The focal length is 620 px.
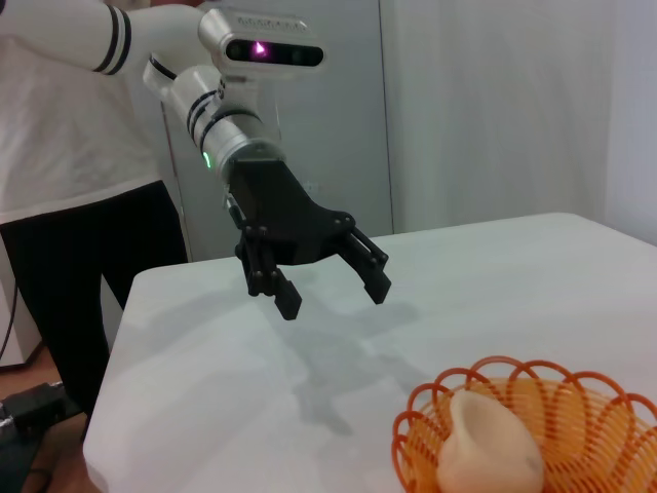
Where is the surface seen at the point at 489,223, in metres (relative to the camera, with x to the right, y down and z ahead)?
(0.217, -0.035, 0.878)

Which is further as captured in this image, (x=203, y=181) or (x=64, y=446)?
(x=203, y=181)

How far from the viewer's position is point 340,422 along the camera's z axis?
44.5cm

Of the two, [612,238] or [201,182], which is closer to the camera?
[612,238]

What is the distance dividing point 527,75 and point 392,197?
957 mm

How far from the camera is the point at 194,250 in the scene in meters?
1.963

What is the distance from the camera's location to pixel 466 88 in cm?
132.5

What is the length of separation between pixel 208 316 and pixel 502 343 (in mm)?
287

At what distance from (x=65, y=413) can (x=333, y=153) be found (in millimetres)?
1035

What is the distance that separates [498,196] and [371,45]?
0.789 metres

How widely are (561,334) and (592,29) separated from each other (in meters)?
0.531

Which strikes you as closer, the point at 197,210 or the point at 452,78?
the point at 452,78

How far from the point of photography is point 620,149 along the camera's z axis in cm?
85.5

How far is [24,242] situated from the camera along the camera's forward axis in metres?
1.121

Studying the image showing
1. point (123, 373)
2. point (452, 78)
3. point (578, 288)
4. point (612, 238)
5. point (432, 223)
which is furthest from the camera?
point (432, 223)

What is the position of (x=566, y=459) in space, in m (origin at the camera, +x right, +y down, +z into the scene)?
(0.138, 0.127, 0.376)

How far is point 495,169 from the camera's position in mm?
1254

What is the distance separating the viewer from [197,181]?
1889 mm

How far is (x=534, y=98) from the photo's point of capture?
42.00 inches

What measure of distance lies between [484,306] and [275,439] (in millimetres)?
276

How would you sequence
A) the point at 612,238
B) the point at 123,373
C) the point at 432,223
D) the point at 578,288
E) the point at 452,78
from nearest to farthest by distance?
the point at 123,373 → the point at 578,288 → the point at 612,238 → the point at 452,78 → the point at 432,223

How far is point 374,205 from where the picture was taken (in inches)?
79.21

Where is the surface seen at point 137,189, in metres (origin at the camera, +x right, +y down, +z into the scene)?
(-0.375, -0.111, 1.181)
